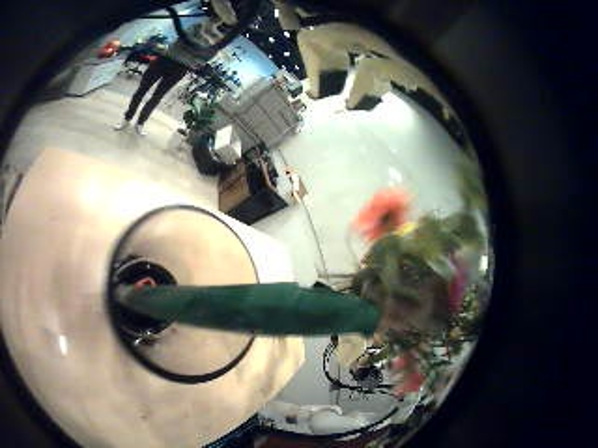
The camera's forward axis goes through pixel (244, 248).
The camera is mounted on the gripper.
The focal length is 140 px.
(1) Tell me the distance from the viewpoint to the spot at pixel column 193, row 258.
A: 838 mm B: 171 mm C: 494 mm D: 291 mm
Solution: D
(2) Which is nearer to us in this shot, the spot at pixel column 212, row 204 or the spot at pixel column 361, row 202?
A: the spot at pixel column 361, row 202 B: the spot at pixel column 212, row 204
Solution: A
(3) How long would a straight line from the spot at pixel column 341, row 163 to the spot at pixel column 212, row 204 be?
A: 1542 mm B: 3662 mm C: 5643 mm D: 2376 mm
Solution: A
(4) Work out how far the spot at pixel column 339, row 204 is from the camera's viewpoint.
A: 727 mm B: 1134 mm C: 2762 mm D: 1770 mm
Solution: B
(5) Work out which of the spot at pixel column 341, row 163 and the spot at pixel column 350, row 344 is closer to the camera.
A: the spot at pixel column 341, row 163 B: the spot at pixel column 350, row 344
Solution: B
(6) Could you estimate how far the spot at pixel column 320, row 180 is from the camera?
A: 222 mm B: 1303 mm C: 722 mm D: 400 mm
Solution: B
